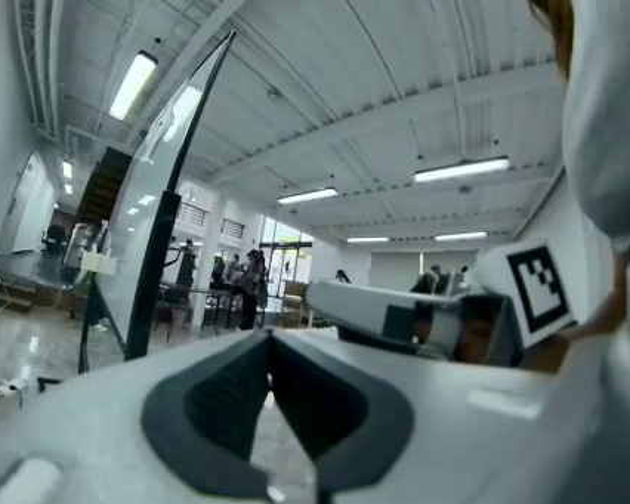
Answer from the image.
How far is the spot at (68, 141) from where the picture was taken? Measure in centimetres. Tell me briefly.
From the viewpoint of this photo, the spot at (68, 141) is 184.1 centimetres away.

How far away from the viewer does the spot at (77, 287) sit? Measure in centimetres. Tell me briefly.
From the viewpoint of this photo, the spot at (77, 287) is 201.0 centimetres away.

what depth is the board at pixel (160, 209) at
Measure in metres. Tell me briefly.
The board at pixel (160, 209) sits 0.326 metres from the camera.

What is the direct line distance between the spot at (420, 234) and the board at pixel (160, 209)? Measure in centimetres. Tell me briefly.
The 3D distance between the spot at (420, 234) and the board at pixel (160, 209) comes to 519.5 centimetres.

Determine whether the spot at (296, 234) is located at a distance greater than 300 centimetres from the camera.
yes

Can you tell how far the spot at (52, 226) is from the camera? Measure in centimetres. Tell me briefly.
From the viewpoint of this photo, the spot at (52, 226) is 263.1 centimetres away.

